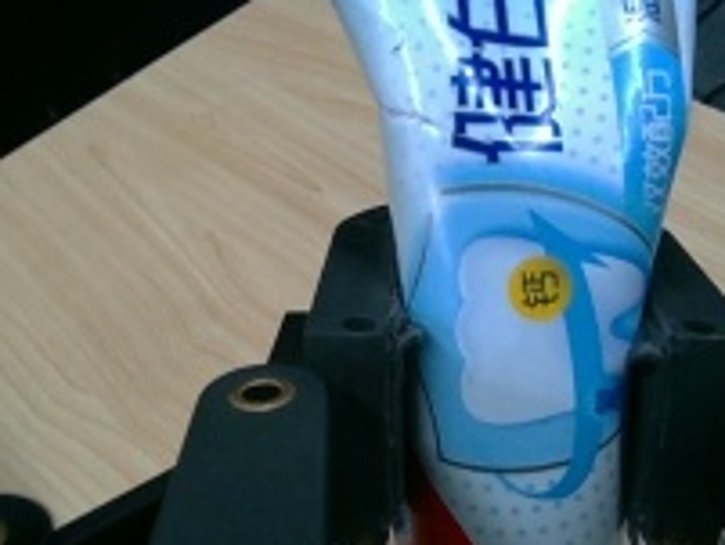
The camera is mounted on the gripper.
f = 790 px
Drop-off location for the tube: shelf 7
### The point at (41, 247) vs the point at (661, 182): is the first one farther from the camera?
yes

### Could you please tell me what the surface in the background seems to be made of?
It seems to be made of light wood or a wood-grain laminate.

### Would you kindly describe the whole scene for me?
A black gripper has its two jaws on either side of a light blue and white tube printed with dark blue Chinese characters and a picture of a tooth. Behind it is a pale surface with a wood-grain pattern, and the area beyond its edge is very dark.

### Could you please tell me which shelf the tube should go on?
The tube should go on shelf 7.

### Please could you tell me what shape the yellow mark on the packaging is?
The yellow mark is round, like a circle.

